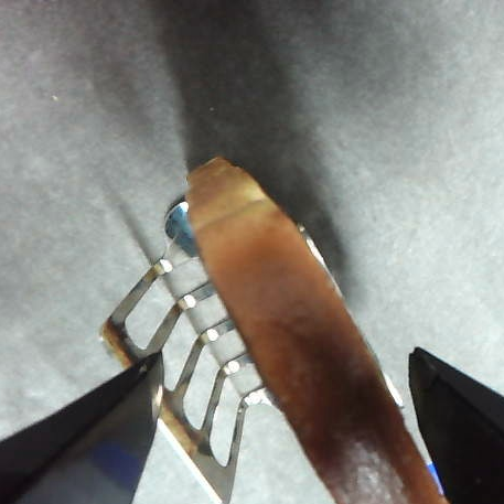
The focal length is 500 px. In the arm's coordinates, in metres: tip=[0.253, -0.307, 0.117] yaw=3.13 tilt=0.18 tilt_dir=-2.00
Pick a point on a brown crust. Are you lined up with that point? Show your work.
Brown crust: at (290, 365)
Going straight down, the gripper lands at: (291, 385)
Gap right in the image ~ -0.001 m
Gap up in the image ~ 0.011 m
Image right, in the arm's axes = (cos(yaw), sin(yaw)) = (cos(3.13), sin(3.13)) = (-1.000, 0.012)
Image up, in the arm's axes = (-sin(yaw), cos(yaw)) = (-0.012, -1.000)
Move = gap right * image right + gap up * image up = -0.001 * (-1.000, 0.012) + 0.011 * (-0.012, -1.000) = (0.001, -0.011) m
Target = tip + move = (0.253, -0.307) + (0.001, -0.011) = (0.254, -0.318) m
Length of the move = sqrt(0.001**2 + (-0.011)**2) = 0.011 m
Lined up (within 0.02 m)? 0.011 < 0.02, so yes
